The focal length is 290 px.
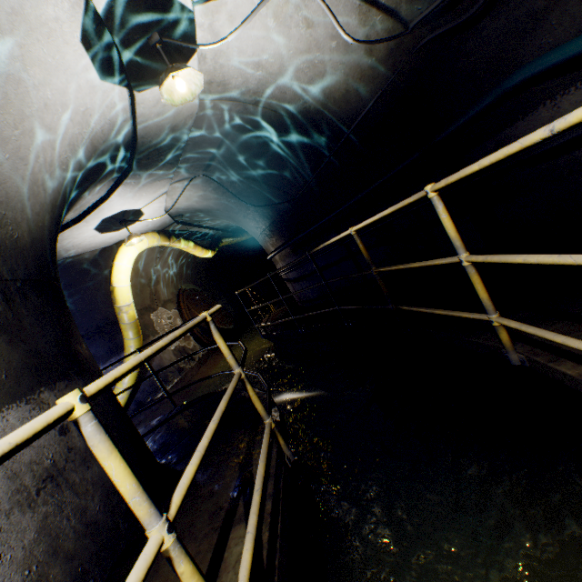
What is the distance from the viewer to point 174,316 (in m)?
10.8

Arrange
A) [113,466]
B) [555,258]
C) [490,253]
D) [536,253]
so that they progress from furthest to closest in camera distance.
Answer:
[490,253] → [536,253] → [555,258] → [113,466]

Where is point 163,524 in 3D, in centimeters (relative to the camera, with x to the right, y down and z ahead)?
(-41, 74, 93)

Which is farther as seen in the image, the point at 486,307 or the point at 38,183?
the point at 38,183

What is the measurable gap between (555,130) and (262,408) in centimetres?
221

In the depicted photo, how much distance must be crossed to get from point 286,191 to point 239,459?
4.87m

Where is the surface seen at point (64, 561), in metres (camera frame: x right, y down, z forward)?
(-1.43, 1.71, 1.84)

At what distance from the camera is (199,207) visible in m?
7.45

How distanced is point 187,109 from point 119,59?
112 centimetres

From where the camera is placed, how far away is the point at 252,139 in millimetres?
4996

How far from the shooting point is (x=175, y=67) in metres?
2.66

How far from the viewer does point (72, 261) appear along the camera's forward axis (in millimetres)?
6816

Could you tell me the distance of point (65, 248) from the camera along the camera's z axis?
598cm

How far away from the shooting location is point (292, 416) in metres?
4.82

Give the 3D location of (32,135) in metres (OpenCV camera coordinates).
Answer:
(-2.25, -1.35, 2.53)

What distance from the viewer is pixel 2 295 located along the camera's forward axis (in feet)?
7.36

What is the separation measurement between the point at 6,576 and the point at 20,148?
2979mm

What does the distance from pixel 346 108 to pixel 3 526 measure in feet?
16.3

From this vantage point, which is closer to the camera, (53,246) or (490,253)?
(53,246)

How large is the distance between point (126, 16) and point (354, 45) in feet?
7.18

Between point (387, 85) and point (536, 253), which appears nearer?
point (536, 253)

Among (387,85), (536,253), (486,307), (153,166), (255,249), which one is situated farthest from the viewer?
(255,249)

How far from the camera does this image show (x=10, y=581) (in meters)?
1.58
